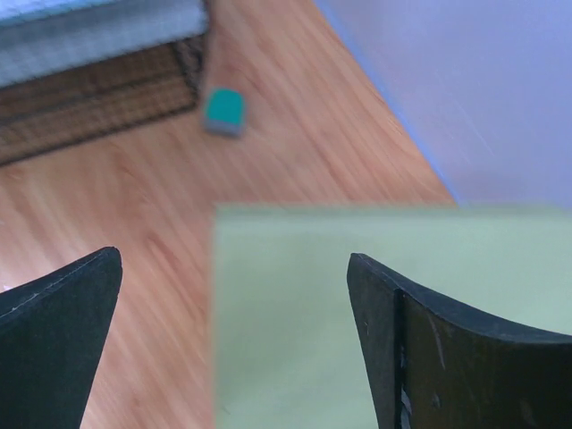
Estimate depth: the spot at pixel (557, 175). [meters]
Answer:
0.388 m
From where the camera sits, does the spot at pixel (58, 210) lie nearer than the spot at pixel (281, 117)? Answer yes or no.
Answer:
yes
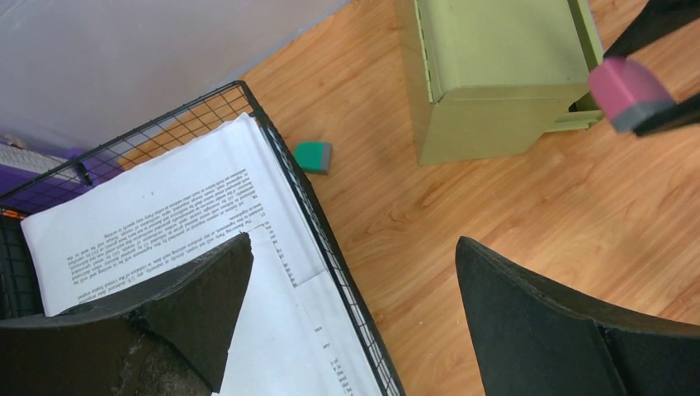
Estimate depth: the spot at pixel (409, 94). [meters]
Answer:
0.524 m
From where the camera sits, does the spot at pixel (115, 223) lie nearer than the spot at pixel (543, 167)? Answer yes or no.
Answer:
yes
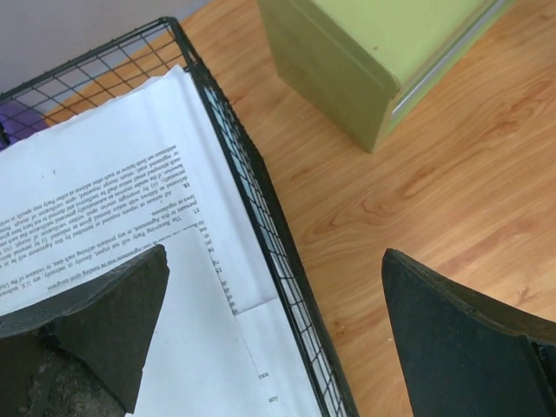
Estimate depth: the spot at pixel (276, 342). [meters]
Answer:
0.205 m
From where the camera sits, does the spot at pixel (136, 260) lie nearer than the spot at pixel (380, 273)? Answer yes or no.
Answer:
yes
